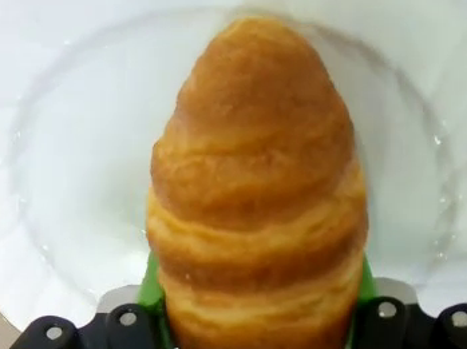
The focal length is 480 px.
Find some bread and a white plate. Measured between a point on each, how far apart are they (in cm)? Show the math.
Bread: at (258, 219), depth ~ 9.5 cm
White plate: at (66, 26), depth ~ 11.4 cm
Offset across the image ~ 6.4 cm
Depth offset = 11.4 - 9.5 = 1.9 cm
Distance = sqrt(offset across the image**2 + depth offset**2) = sqrt(6.4**2 + 1.9**2) = 6.7 cm
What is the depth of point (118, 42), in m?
0.12
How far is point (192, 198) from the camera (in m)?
0.10
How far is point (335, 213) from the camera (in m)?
0.10
